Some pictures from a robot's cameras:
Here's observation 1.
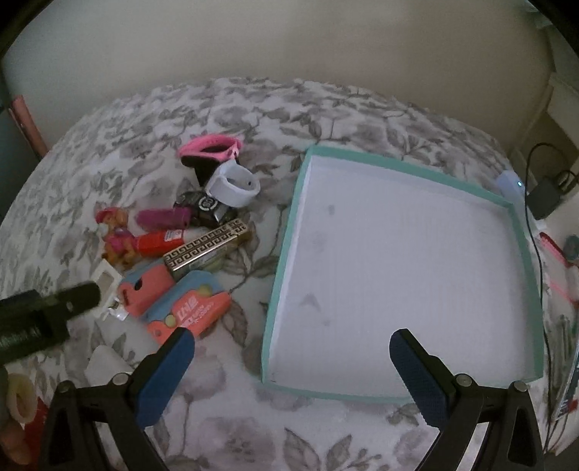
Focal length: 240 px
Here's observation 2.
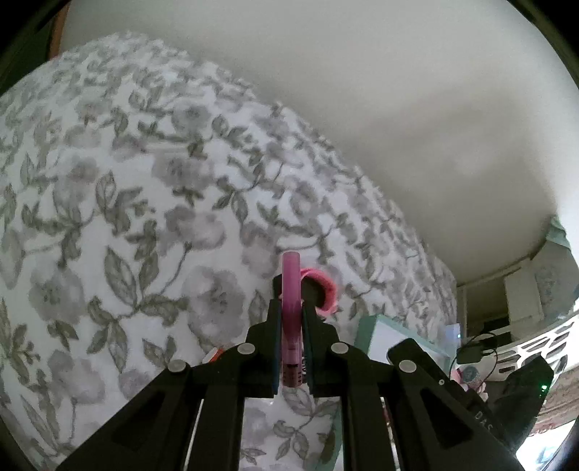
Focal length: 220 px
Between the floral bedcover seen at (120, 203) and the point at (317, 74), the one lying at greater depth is the point at (317, 74).
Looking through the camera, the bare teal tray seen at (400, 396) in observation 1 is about 128mm away.
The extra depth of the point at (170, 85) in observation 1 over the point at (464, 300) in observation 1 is 303mm.
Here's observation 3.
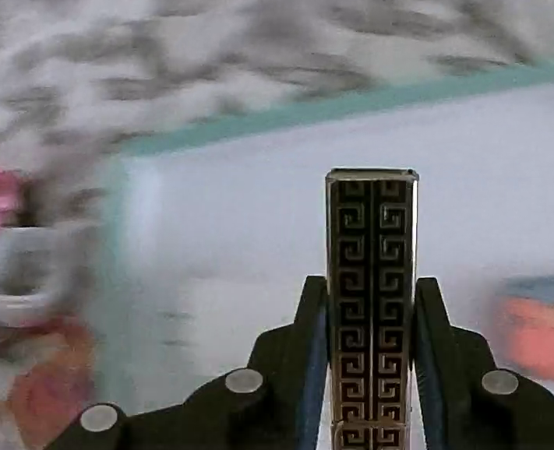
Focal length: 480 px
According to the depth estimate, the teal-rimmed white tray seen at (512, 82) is 192mm from the camera.
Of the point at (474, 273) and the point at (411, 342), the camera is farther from the point at (474, 273).
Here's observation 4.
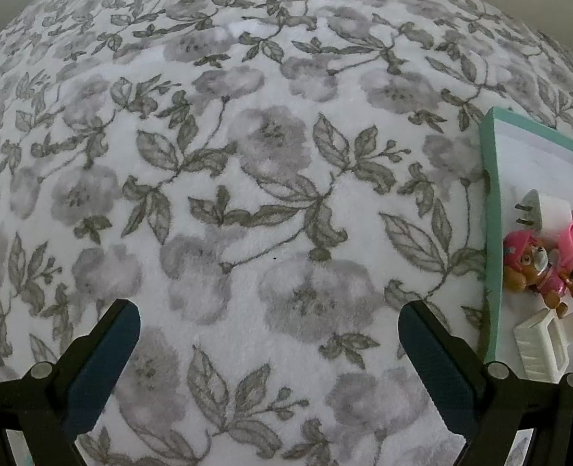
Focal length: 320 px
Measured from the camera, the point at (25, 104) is 284mm away.
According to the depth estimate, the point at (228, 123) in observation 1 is 321mm from the camera.
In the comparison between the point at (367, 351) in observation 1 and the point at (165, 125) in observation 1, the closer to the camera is the point at (367, 351) in observation 1.
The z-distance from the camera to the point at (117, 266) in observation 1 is 200mm.
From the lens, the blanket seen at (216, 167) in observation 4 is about 242mm away.
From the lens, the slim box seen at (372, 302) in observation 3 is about 106mm away.
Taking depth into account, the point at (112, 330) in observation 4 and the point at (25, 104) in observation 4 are 393mm apart.
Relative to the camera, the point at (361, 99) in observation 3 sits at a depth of 204mm.
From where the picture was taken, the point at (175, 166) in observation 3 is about 242mm away.
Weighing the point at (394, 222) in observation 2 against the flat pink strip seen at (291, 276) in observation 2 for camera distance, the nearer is the flat pink strip seen at (291, 276) in observation 2.
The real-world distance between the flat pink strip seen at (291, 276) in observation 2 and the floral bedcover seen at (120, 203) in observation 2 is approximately 194mm.
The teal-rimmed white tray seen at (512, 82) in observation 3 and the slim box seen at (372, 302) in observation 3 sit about 146mm from each other.
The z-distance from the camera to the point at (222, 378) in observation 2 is 67mm.
